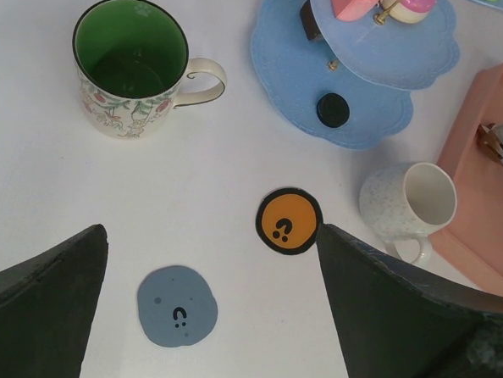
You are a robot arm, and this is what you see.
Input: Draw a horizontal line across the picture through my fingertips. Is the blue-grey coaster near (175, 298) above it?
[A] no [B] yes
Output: [A] no
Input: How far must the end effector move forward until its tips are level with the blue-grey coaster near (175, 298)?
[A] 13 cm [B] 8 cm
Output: [B] 8 cm
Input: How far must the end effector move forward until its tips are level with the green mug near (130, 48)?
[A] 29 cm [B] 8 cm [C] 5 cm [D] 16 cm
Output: [A] 29 cm
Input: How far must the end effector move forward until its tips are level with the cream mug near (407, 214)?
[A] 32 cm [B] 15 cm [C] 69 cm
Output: [B] 15 cm
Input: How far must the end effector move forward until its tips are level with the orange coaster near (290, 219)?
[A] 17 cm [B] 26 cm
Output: [A] 17 cm
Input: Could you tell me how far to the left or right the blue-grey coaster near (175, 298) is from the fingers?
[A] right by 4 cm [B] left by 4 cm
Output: [B] left by 4 cm
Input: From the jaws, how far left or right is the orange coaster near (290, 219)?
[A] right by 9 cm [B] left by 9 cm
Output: [A] right by 9 cm
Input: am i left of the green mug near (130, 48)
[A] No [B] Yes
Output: [A] No
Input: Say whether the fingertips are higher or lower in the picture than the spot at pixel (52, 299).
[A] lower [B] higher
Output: [B] higher
